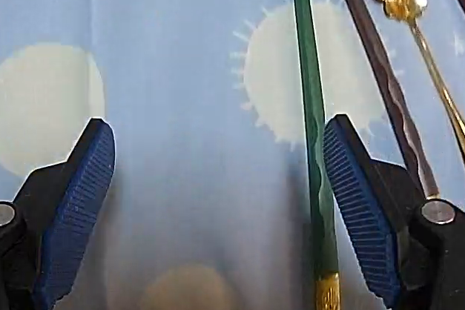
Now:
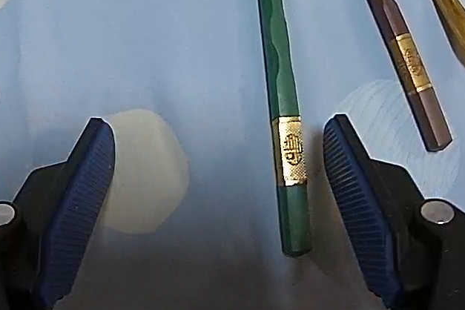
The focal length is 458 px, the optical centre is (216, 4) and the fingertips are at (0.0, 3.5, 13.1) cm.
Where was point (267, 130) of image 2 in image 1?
[310, 286]
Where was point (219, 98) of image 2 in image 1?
[268, 255]
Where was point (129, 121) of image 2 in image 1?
[189, 275]
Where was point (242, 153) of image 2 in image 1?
[286, 302]
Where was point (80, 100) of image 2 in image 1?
[146, 254]
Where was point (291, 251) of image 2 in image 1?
out of view
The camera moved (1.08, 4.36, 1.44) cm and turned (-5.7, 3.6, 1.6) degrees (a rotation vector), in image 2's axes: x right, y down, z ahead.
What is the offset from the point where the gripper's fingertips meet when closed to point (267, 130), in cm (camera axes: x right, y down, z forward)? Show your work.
In image 1: (310, 286)
Lens distortion: too large to triangulate
Depth by eye ≈ 12.8 cm
Right of the camera = (x − centre x) × depth ÷ focal length = (267 − 216) × 12.8 ÷ 458 = 1.4 cm
Down from the camera = (y − centre y) × depth ÷ focal length = (130 − 4) × 12.8 ÷ 458 = 3.5 cm
From the fingertips = (right, down, depth) − fingertips = (1.4, 3.5, 12.8) − (0.0, 3.5, 13.1) = (1.4, 0.0, -0.3) cm
If I closed now, would that point be between the fingertips? yes
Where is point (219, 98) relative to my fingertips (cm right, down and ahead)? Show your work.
In image 1: (268, 255)
Lens distortion: too large to triangulate
Depth by eye ≈ 13.1 cm
Right of the camera = (x − centre x) × depth ÷ focal length = (219 − 216) × 13.1 ÷ 458 = 0.1 cm
Down from the camera = (y − centre y) × depth ÷ focal length = (98 − 4) × 13.1 ÷ 458 = 2.7 cm
From the fingertips = (right, down, depth) − fingertips = (0.1, 2.7, 13.1) − (0.0, 3.5, 13.1) = (0.1, -0.8, 0.0) cm
If I closed now, would that point be between the fingertips? yes
